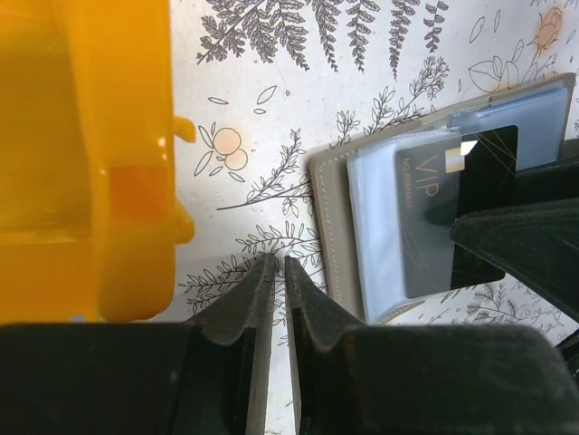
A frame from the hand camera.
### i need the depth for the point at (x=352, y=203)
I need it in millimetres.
156 millimetres.

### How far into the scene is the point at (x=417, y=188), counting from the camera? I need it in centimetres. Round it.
Approximately 17 centimetres.

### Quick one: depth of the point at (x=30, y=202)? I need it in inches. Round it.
4 inches from the camera.

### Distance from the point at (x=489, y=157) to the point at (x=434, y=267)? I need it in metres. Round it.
Close to 0.06 metres.

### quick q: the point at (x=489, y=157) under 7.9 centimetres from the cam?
No.

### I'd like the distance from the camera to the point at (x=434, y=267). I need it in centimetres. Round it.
Approximately 18 centimetres.

